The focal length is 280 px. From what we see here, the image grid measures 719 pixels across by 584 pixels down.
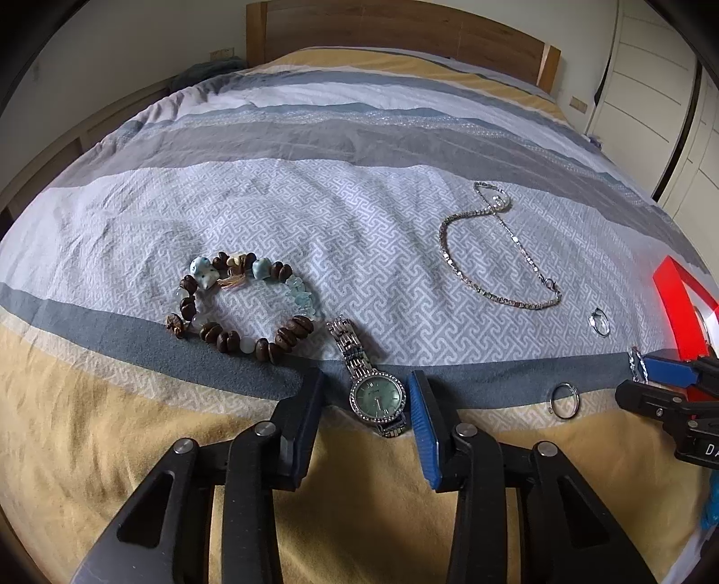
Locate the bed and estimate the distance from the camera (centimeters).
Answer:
(315, 202), 17.8 centimeters

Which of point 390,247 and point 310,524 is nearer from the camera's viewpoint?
point 310,524

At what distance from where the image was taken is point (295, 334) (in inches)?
4.57

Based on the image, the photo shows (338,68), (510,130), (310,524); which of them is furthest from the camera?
(338,68)

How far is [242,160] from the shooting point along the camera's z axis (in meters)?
0.218

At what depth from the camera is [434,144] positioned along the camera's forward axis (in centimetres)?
27.2

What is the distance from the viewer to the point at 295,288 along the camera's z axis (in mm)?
132

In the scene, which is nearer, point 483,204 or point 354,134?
point 483,204

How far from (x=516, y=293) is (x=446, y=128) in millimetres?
300

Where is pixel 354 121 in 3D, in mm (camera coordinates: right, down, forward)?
(-15, -247, 313)

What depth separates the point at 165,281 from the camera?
12.4 centimetres

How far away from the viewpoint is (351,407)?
0.103 m

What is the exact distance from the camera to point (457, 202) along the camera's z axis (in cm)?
18.9

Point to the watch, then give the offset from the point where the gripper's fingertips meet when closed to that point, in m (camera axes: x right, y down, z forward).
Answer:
(376, 395), offset (0.005, 0.001, -0.025)

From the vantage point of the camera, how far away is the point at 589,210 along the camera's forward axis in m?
0.229

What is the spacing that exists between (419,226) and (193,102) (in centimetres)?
71.0

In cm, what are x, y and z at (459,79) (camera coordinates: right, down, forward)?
(40.7, -98.0, 84.9)

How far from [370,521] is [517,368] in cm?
9.5

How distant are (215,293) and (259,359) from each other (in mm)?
46
